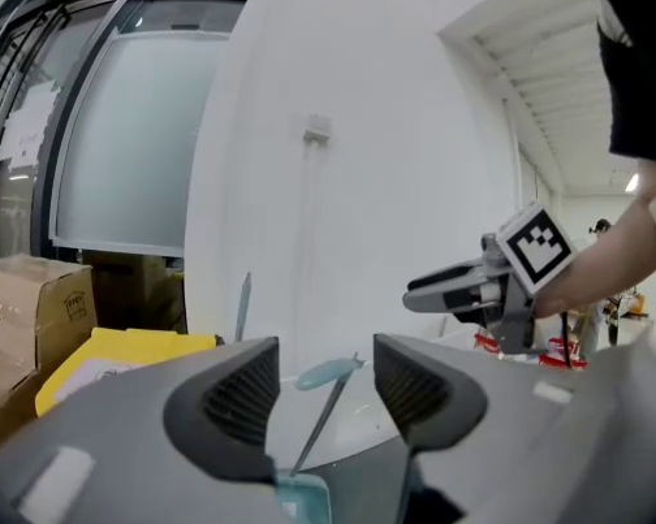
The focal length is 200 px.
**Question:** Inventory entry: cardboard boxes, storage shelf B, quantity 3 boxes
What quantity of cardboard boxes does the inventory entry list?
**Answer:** The entry lists 3 boxes.

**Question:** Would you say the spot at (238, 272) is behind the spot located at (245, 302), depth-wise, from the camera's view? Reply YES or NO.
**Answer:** YES

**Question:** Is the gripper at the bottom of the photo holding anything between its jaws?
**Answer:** No, its jaws are open and nothing is clearly gripped between them.

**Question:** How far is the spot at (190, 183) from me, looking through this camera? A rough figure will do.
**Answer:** 44 cm

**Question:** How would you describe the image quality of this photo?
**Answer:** Bright, slightly soft, with wide-angle distortion

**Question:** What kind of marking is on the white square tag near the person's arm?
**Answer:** A black and white pixel-like pattern

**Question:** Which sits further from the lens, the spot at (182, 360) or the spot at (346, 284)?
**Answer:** the spot at (346, 284)

